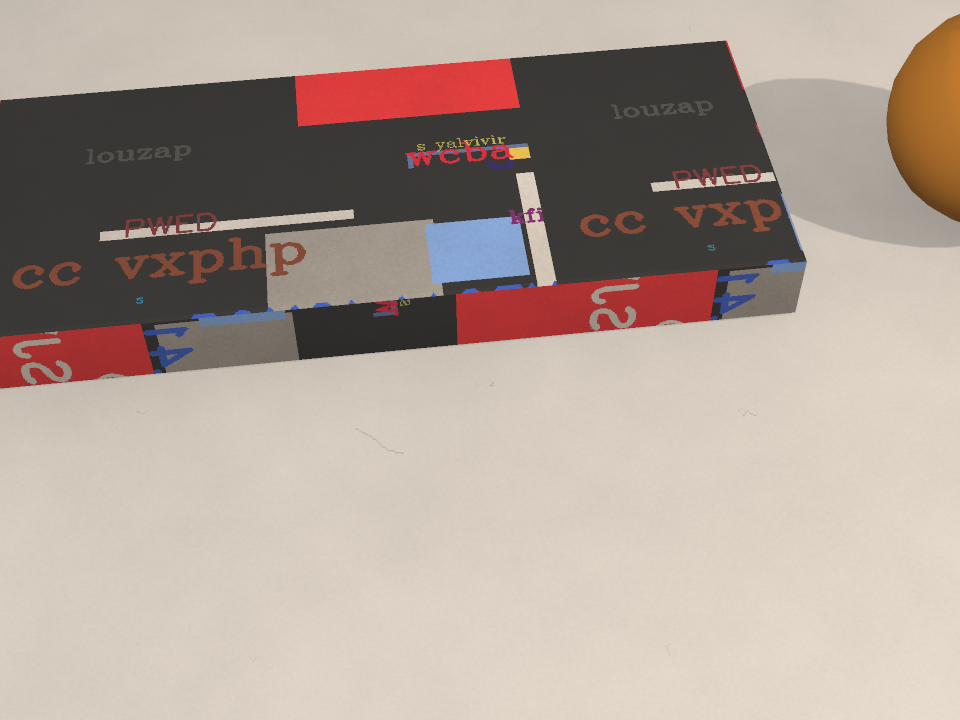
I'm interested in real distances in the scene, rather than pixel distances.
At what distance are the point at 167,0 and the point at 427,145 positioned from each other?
5.05 inches

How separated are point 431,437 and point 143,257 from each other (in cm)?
8.6

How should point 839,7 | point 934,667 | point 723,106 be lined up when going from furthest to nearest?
point 839,7 → point 723,106 → point 934,667

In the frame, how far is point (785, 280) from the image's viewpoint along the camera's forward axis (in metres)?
0.377

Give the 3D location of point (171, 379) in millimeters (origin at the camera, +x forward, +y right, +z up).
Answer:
(375, -78, -5)

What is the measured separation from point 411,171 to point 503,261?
41mm

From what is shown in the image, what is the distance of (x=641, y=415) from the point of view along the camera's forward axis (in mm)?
366

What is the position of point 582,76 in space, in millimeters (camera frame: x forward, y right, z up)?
(418, 29, 80)

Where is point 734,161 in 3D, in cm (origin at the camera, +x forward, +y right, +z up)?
(39.5, 6.7, 5.3)

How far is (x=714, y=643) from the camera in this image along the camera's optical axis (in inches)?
12.81

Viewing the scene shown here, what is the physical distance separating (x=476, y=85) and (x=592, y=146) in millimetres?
40

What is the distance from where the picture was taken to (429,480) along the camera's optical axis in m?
0.354

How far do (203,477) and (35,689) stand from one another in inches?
2.48

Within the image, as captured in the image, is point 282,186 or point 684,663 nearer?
point 684,663

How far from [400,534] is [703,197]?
12.0cm

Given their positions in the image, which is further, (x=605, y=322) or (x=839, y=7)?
(x=839, y=7)

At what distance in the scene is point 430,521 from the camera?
34.7 centimetres

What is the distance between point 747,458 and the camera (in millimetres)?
357

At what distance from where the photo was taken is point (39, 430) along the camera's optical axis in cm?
36.5

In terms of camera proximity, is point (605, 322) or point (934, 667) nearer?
point (934, 667)

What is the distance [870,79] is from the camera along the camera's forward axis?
44.8 centimetres

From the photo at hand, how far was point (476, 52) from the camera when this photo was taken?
1.502ft

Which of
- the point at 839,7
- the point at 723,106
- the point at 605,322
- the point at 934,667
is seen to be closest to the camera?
the point at 934,667
